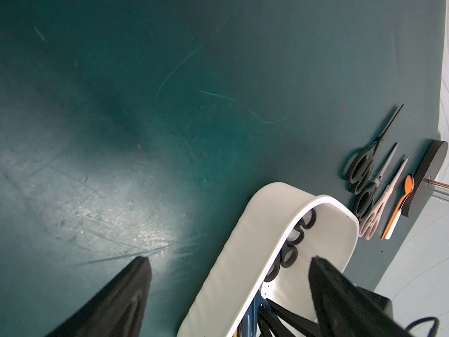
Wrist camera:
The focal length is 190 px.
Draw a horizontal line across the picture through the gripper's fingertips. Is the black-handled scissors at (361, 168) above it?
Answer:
Yes.
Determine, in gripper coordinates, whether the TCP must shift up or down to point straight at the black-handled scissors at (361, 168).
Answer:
Shift down.
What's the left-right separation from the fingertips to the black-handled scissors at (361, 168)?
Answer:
Looks like 0.219 metres to the right.
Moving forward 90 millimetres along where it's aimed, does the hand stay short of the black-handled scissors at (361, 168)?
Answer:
yes
